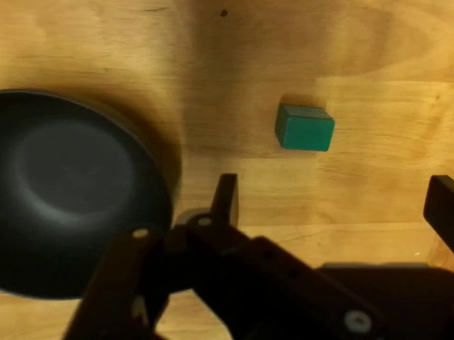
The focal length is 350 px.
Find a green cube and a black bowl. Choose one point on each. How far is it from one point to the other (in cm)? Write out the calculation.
Green cube: at (306, 132), depth ≈ 28.2 cm
Black bowl: at (76, 165), depth ≈ 29.7 cm
Gap in the image plane ≈ 19.7 cm
Depth gap = 29.7 − 28.2 = 1.5 cm
Total distance = √(gap in the image plane² + depth gap²) = √(19.7² + 1.5²) = 19.8 cm
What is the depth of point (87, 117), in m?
0.279
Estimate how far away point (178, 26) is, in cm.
26.6
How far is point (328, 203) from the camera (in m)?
0.359
